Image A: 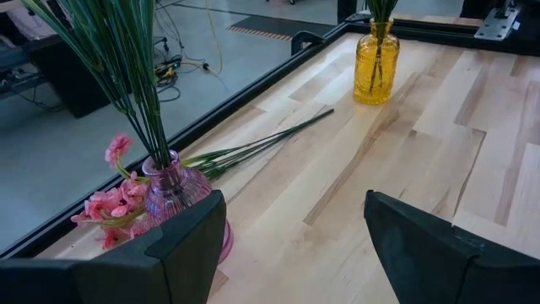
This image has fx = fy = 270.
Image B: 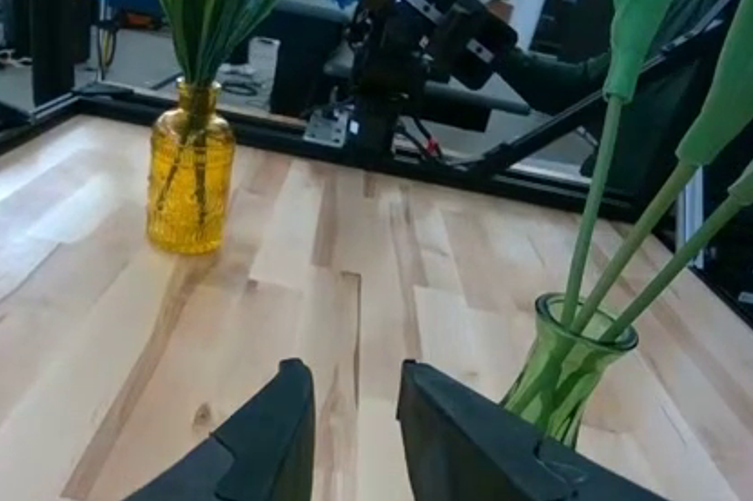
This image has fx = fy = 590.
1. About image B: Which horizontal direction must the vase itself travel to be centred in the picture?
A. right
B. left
A.
